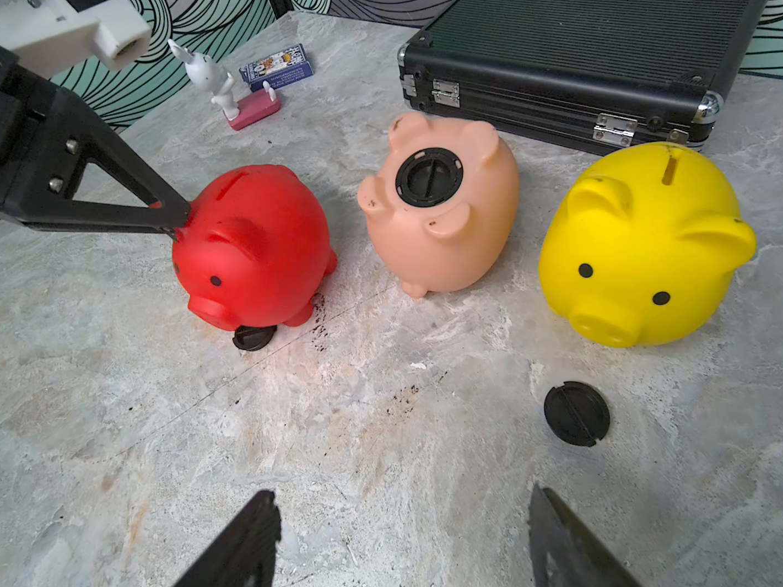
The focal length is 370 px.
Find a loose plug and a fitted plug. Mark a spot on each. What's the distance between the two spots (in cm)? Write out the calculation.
Loose plug: at (576, 413), depth ≈ 23.7 cm
Fitted plug: at (428, 177), depth ≈ 24.1 cm
Gap in the image plane ≈ 17.0 cm
Depth gap = 24.1 - 23.7 = 0.4 cm
Straight-line distance = sqrt(gap in the image plane^2 + depth gap^2) = sqrt(17.0^2 + 0.4^2) = 17.0 cm
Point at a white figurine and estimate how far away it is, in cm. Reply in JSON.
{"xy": [214, 83], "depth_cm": 45.6}
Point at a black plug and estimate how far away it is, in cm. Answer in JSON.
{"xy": [253, 338], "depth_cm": 30.7}
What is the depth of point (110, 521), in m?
0.26
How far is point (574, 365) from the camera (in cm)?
25.6
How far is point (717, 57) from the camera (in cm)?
30.2
